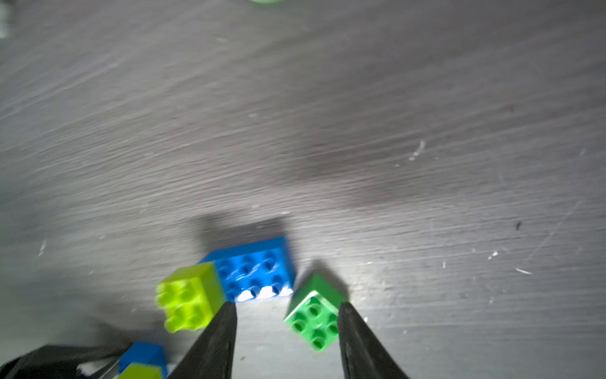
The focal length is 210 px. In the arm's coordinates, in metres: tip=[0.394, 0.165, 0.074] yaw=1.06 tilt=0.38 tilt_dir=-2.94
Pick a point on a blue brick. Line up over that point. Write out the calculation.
Blue brick: pixel (255, 269)
Spot straight below the gripper: (315, 252)
Offset right in the image ≈ -0.036 m
Offset up in the image ≈ -0.007 m
Image right, in the arm's axes = (cos(yaw), sin(yaw)) = (cos(1.06), sin(1.06)) = (0.489, 0.872)
Image up, in the arm's axes = (-sin(yaw), cos(yaw)) = (-0.872, 0.489)
Move = offset right × image right + offset up × image up = -0.036 × (0.489, 0.872) + (-0.007) × (-0.872, 0.489) = (-0.011, -0.035) m
New position = tip + move = (0.394, 0.165) + (-0.011, -0.035) = (0.383, 0.130) m
Distance to move = √((-0.011)² + (-0.035)²) = 0.037 m
Lined up before moving (within 0.02 m)? 0.037 ≥ 0.02, so no
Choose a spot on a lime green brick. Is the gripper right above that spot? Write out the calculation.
Lime green brick: pixel (190, 297)
Spot straight below the gripper: (315, 252)
Offset right in the image ≈ -0.069 m
Offset up in the image ≈ -0.017 m
Image right, in the arm's axes = (cos(yaw), sin(yaw)) = (cos(1.06), sin(1.06)) = (0.489, 0.872)
Image up, in the arm's axes = (-sin(yaw), cos(yaw)) = (-0.872, 0.489)
Move = offset right × image right + offset up × image up = -0.069 × (0.489, 0.872) + (-0.017) × (-0.872, 0.489) = (-0.019, -0.068) m
New position = tip + move = (0.394, 0.165) + (-0.019, -0.068) = (0.375, 0.097) m
Distance to move = √((-0.019)² + (-0.068)²) = 0.071 m
Lined up (within 0.02 m)? 0.071 ≥ 0.02, so no
